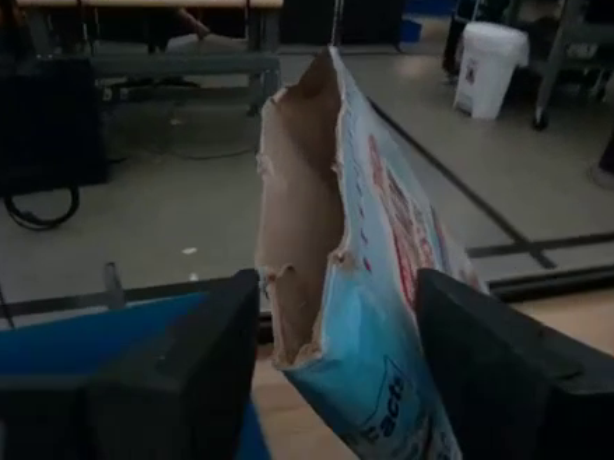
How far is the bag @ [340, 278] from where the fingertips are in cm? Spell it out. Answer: two centimetres
